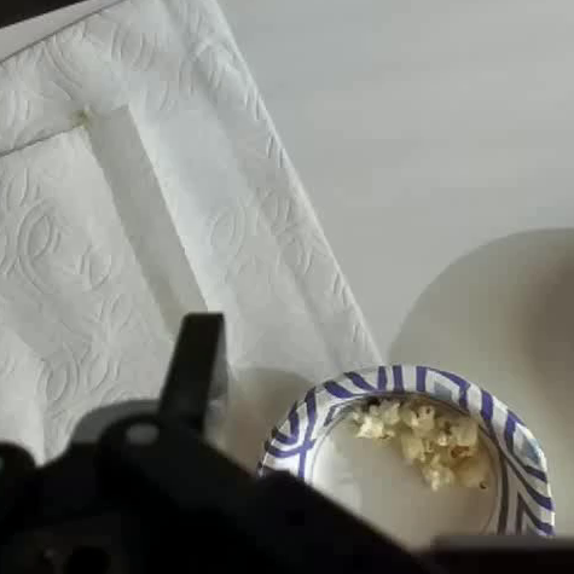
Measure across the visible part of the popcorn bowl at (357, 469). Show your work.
Real size ≈ 13.7 cm
Edges: (303, 396), (552, 520)
Size in the image = √((552 − 303)² + (520 − 396)²) = 278 px
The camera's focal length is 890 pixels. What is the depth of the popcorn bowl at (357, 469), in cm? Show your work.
Distance = focal length × real size / size in the image = 890 × 13.7 / 278 = 43.9 cm
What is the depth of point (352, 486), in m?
0.48
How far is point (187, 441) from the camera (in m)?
0.12
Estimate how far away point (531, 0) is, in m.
0.43
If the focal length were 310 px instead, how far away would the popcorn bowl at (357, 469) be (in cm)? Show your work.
Distance = focal length × real size / size in the image = 310 × 13.7 / 278 = 15.3 cm
